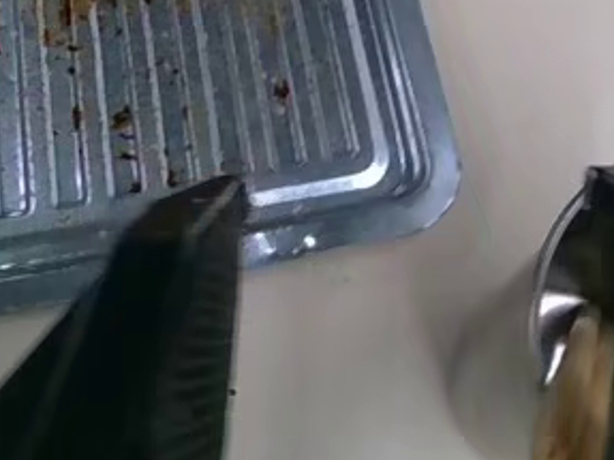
1. Along the viewing direction, how far away is the spot at [538, 146]? Answer in cm.
about 22.7 cm
2. Give me the depth of the spot at [608, 90]. Answer in cm.
about 23.1 cm
3. How far back from the lens is the spot at [217, 448]? Answer in cm.
about 8.8 cm
4. What's the distance to the spot at [336, 266] from the camera position? Answer in cm.
about 21.7 cm
